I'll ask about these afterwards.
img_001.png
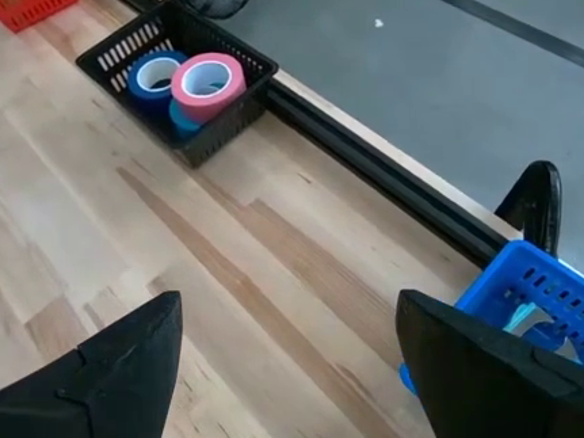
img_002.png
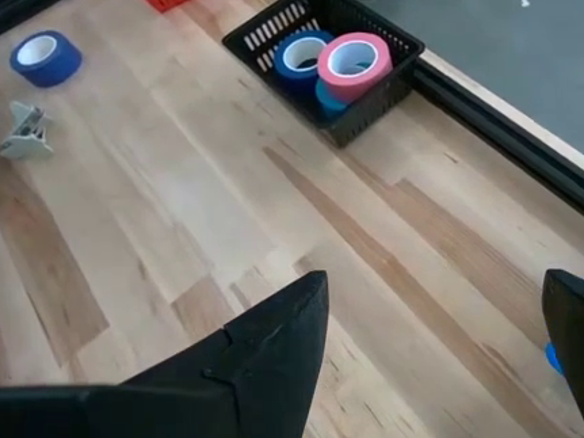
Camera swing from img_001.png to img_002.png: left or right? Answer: left
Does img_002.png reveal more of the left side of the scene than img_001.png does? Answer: yes
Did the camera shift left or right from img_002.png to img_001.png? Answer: right
